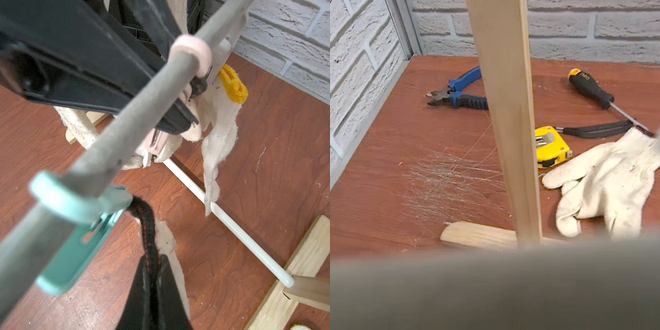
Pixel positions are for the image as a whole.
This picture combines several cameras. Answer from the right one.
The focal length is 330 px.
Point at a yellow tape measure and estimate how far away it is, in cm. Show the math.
Location: (551, 146)
Endpoints: (548, 126), (556, 166)
Apparent size = √((556 − 548)² + (166 − 126)²) = 41 px
True size ≈ 5.5 cm
Depth = focal length × true size / apparent size = 330 × 5.5 / 41 = 44.3 cm
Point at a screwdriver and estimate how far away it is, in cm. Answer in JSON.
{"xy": [592, 89], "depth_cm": 50.6}
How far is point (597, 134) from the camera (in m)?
0.47
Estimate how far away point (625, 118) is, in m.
0.48
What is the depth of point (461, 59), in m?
0.63
